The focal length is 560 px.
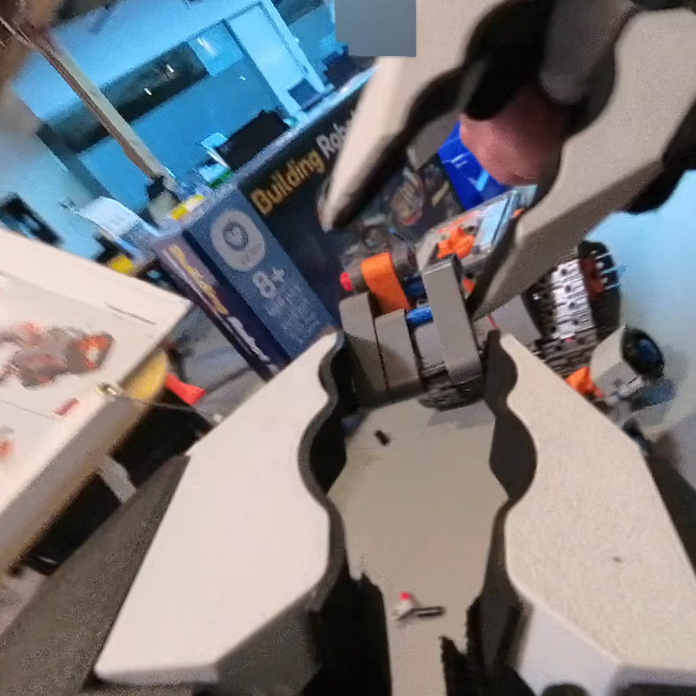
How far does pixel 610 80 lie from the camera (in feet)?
0.483

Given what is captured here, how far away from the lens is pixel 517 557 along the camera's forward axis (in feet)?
0.231

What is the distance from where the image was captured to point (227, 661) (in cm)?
6.2

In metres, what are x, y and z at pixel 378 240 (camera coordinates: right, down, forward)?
(0.038, -0.103, 0.566)

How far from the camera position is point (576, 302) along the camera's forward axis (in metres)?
0.365

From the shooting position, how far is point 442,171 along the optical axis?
2.124ft

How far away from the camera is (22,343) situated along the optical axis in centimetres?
43.2

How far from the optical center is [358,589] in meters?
0.344

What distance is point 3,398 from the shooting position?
15.47 inches

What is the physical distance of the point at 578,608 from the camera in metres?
0.063
